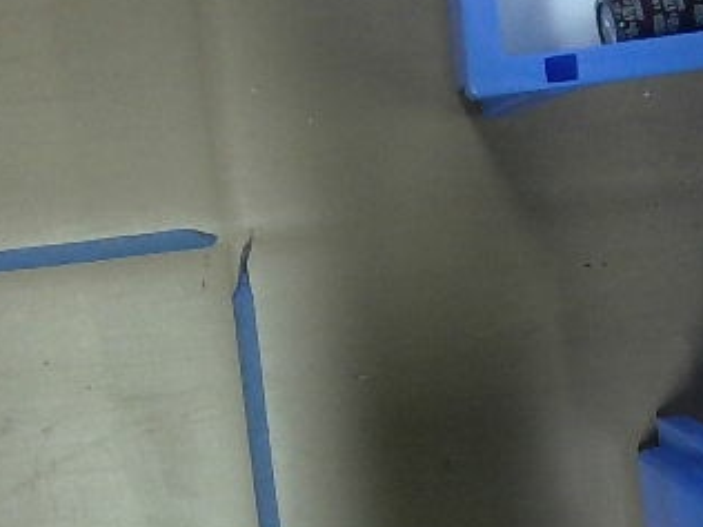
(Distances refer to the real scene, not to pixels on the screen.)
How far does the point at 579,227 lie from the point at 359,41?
0.13 m

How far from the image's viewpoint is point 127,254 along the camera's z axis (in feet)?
1.58

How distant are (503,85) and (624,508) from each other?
0.24 m

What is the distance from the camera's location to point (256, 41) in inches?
18.67

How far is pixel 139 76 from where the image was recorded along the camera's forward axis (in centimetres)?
47.5

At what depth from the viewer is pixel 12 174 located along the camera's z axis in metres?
0.48

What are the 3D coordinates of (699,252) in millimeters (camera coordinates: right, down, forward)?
(160, -5, 481)

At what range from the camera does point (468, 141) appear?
47.7 centimetres

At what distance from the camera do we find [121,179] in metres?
0.48

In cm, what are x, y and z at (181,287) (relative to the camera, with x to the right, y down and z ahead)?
(-8.0, 1.2, 48.2)

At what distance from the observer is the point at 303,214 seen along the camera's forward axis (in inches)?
18.88

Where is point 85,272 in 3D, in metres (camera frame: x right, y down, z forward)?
(-0.125, 0.004, 0.481)

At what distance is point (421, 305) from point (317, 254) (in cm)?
5.4

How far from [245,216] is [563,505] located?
0.668 ft

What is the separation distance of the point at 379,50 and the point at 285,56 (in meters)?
0.04

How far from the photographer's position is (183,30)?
0.47 m

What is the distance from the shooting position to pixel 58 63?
475mm

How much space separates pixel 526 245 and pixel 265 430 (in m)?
0.15
